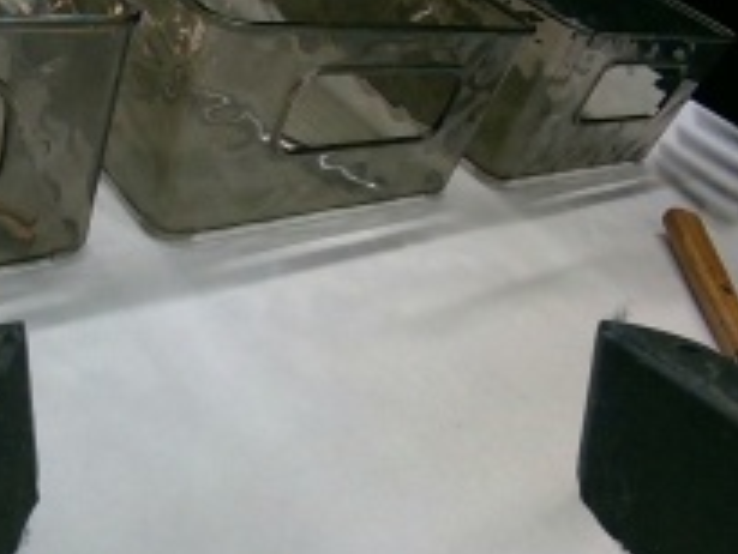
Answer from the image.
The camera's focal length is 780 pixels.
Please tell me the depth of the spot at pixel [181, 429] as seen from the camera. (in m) 0.195 meters.
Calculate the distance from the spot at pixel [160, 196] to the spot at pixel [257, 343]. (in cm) 5.8 centimeters.
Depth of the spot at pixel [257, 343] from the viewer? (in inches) 9.1 inches.
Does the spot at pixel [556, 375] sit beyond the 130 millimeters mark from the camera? Yes.
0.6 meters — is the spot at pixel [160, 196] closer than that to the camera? Yes.
